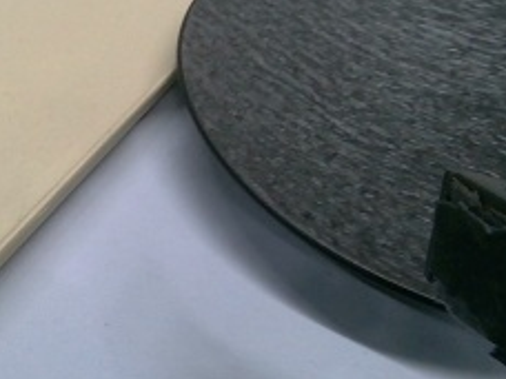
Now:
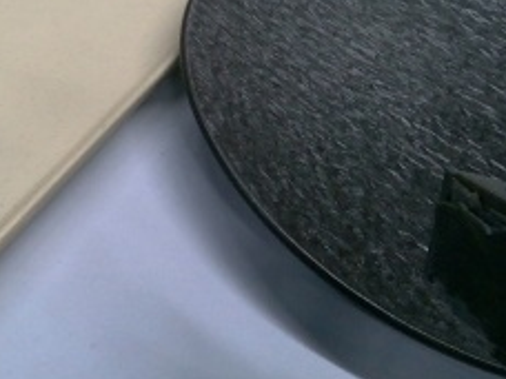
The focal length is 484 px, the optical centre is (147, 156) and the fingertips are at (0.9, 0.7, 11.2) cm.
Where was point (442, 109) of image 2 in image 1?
[445, 92]
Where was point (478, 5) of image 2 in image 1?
out of view
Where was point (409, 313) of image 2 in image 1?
[401, 273]
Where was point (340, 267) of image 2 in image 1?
[335, 237]
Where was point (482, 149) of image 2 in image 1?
[488, 125]
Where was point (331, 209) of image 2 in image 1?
[329, 189]
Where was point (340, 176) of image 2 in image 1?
[340, 161]
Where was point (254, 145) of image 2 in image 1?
[250, 137]
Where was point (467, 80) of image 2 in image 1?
[470, 63]
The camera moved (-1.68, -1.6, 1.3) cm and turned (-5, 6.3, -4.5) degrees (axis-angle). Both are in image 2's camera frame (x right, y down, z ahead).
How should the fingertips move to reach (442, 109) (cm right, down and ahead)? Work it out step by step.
Match in image 1: (445, 92)
Lens distortion: small
Corrected for the turn = (445, 92) rotated by (5, -6.3, 4.5) degrees = (385, 74)
Shift in x = 385 - 442 = -57 px
Pixels from centre = 385 - 147 = 238 px
Depth = (focal length * move right - pixels from centre * move ahead) / shift = (484 * (-1.68) - 238 * 1.3) / (-57) = (-813.12 - 309.4) / (-57) = -1122.52 / (-57) = 19.7 cm
Right of the camera ≈ 12.2 cm
Down from the camera ≈ -1.9 cm
Offset = (right, down, depth) - fingertips = (12.2, -1.9, 19.7) - (0.9, 0.7, 11.2) = (11.3, -2.6, 8.5) cm
Between the fingers? no
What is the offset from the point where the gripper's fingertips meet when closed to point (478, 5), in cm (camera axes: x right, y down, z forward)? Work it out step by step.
Match in image 1: out of view, so can't triangulate
Estimated depth ≈ 22.6 cm
Right of the camera ≈ 15.6 cm
Down from the camera ≈ -7.2 cm
Offset = (right, down, depth) - fingertips = (15.6, -7.2, 22.6) - (0.9, 0.7, 11.2) = (14.7, -7.9, 11.4) cm
Between the fingers? no
